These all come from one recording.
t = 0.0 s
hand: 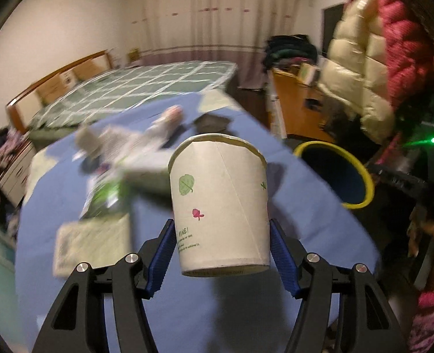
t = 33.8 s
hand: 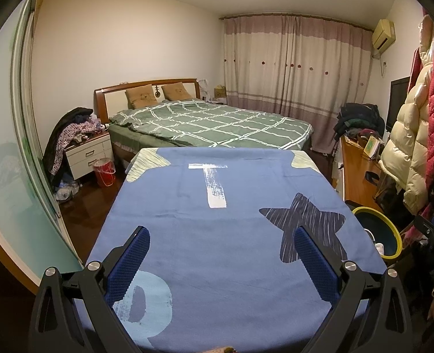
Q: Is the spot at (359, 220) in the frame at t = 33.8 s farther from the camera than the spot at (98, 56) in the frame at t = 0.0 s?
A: No
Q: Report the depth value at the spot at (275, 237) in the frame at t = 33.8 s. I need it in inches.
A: 12.3 inches
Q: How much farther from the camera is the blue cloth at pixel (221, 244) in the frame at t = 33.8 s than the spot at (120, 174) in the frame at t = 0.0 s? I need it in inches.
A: 3.0 inches
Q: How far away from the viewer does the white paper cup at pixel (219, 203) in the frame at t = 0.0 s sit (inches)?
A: 3.8 inches
